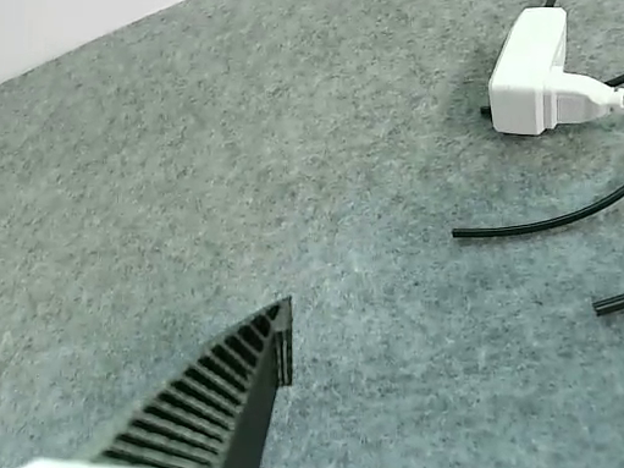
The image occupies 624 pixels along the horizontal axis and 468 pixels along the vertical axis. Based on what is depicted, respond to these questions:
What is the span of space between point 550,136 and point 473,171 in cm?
3.4

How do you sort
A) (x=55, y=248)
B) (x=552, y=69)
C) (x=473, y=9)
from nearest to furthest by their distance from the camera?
(x=552, y=69), (x=473, y=9), (x=55, y=248)

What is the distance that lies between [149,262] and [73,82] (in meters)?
0.181

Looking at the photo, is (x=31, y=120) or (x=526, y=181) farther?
(x=31, y=120)

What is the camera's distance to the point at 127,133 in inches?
13.37

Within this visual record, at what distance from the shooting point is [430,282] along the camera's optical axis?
221 mm

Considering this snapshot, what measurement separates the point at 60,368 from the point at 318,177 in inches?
6.21

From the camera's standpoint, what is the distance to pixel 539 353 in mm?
194

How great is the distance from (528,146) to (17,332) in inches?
10.69

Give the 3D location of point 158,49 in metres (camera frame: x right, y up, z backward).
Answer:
(-0.102, 0.123, -0.369)

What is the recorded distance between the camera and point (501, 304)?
8.15 inches

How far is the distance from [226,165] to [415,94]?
0.105 metres

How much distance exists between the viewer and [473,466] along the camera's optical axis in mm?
186

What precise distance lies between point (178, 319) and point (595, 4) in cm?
24.3

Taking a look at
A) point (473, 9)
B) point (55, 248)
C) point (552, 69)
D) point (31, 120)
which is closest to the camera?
point (552, 69)

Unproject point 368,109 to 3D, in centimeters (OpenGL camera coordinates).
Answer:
(2.8, 6.3, -27.7)

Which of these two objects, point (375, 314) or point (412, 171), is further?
point (412, 171)

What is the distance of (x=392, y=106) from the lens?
0.889 ft

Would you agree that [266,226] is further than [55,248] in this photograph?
No

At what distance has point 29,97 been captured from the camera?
0.403 meters

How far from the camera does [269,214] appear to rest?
26.9cm

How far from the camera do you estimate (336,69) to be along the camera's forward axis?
298mm

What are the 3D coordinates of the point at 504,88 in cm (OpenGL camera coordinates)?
(7.4, 5.6, -21.2)
